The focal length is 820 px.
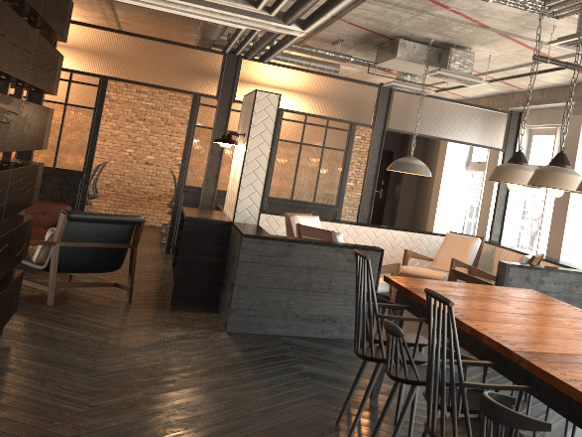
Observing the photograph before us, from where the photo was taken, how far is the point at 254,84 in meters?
11.6

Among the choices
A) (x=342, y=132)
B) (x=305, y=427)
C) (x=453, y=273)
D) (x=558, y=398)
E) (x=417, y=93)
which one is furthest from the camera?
(x=342, y=132)

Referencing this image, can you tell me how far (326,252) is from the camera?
25.1 ft

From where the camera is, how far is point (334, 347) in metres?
7.35

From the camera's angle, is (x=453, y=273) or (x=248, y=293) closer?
(x=248, y=293)

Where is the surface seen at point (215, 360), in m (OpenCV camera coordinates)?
(-0.48, 1.00, 6.57)

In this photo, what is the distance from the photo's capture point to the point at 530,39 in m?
8.12

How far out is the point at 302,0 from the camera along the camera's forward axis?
6.79 m

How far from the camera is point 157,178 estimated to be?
53.5 feet

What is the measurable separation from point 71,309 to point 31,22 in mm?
2851

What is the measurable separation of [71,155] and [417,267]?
488cm

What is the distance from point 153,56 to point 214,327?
4.80 meters

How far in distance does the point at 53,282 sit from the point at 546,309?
14.7ft

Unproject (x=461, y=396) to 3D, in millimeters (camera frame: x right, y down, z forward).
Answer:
(651, 720, 3341)

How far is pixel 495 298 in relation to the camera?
542 cm

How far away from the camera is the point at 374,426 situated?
16.9ft

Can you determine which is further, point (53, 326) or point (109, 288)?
point (109, 288)

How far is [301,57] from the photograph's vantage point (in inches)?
487

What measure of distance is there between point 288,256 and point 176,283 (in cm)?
148

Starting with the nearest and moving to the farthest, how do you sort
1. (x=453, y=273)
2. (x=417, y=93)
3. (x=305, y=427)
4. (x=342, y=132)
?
(x=305, y=427) → (x=453, y=273) → (x=417, y=93) → (x=342, y=132)

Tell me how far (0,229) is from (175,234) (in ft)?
22.4

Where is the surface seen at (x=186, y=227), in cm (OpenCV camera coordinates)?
(-89, 8, 865)

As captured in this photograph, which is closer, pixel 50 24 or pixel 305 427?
pixel 305 427
